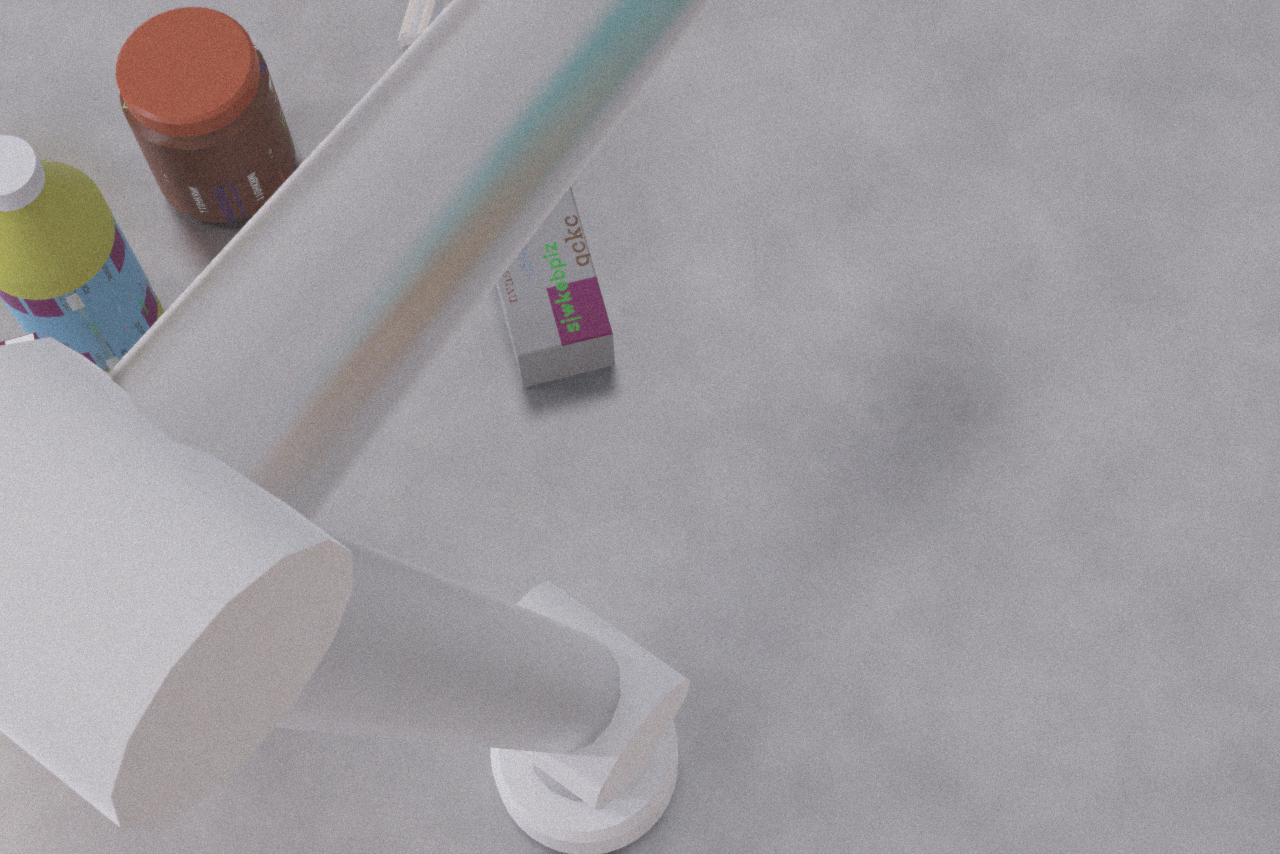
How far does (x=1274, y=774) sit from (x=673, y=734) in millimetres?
272

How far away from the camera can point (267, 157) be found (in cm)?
94.3

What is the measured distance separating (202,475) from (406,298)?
0.212 ft

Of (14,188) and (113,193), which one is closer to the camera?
(14,188)

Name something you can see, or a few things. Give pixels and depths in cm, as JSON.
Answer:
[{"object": "bottle", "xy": [68, 259], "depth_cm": 84.0}]

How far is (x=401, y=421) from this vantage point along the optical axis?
93.0cm

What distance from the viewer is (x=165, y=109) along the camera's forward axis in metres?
0.891

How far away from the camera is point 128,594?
1.035ft

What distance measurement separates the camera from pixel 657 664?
0.737m

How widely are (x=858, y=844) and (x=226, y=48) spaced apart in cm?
47.4

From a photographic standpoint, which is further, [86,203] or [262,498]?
[86,203]

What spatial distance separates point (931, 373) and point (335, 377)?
1.988 feet

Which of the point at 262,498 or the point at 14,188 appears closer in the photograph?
the point at 262,498

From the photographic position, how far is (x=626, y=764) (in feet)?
2.416

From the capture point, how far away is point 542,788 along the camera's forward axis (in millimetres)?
821

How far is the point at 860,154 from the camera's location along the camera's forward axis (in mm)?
987

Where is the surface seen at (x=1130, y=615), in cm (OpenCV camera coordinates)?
(22.9, 8.8, 88.4)

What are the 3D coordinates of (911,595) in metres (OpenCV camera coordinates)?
(0.127, 0.079, 0.890)
